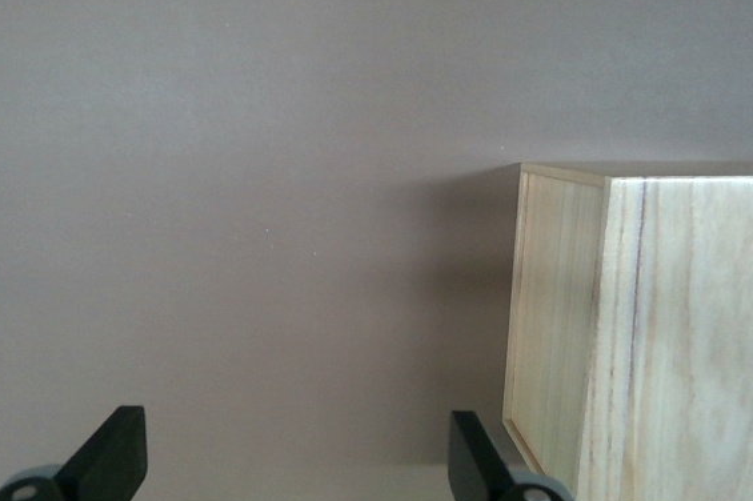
Looking down from my wrist, is the box at (647, 347) off to my left? (Y/N) -> N
How far does the arm still need to advance before the fingertips are even with the box at (647, 347)? I need it in inches. Round it. Reply in plain English. -> Looks like 11 inches.
